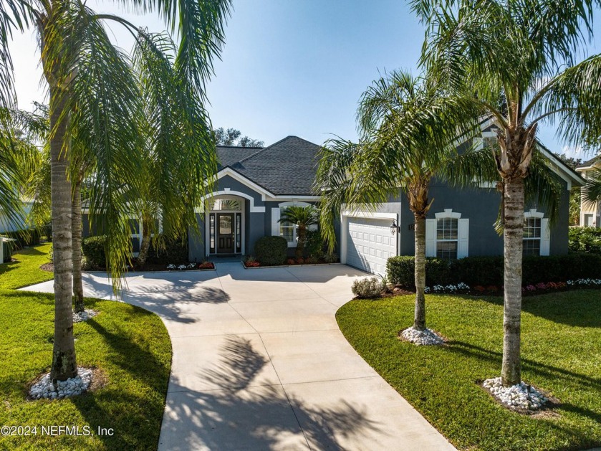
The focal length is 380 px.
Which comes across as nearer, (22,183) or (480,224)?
(22,183)

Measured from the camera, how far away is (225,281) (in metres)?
13.1

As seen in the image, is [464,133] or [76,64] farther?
[464,133]

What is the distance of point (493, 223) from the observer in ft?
42.5

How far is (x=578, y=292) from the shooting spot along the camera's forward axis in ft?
38.2

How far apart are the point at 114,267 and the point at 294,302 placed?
628 cm

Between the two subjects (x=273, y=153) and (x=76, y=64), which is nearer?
(x=76, y=64)

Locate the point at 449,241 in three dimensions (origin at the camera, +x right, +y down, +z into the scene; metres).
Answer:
(4.98, 0.53, 12.65)

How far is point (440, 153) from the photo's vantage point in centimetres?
547

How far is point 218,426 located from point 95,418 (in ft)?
4.92

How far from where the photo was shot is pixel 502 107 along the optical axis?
6899mm

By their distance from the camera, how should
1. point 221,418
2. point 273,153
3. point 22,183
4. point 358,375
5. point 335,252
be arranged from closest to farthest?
point 22,183 → point 221,418 → point 358,375 → point 335,252 → point 273,153

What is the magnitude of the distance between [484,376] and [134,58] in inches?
301

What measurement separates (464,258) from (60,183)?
432 inches

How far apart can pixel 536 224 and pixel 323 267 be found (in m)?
8.05

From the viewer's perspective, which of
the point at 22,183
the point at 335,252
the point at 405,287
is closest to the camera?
the point at 22,183

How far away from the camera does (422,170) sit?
728 centimetres

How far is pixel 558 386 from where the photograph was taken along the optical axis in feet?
18.4

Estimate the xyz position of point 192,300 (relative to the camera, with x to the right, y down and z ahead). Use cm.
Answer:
(-300, 206, 1047)

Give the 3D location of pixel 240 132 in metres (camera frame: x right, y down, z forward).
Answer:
(-9.45, -14.60, 59.30)

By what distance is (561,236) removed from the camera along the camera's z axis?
1362 centimetres

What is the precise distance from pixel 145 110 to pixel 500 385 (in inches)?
264

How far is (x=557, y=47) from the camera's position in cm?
540
